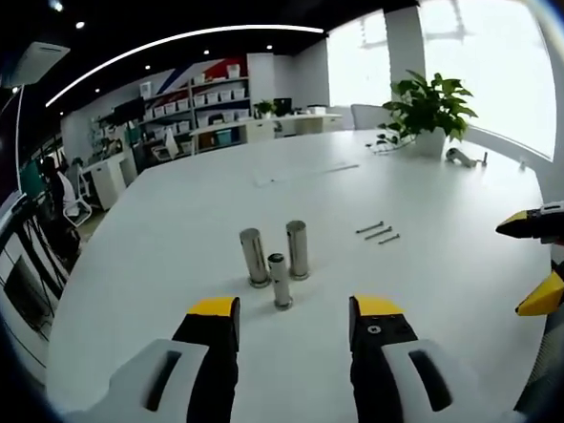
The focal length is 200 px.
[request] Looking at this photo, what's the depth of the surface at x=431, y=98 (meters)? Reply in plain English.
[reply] The surface at x=431, y=98 is at a depth of 0.519m.
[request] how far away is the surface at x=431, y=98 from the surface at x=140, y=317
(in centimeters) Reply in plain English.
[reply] In the real scene, the surface at x=140, y=317 and the surface at x=431, y=98 are separated by 97.5cm, point to point.
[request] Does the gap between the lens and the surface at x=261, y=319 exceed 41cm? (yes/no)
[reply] no
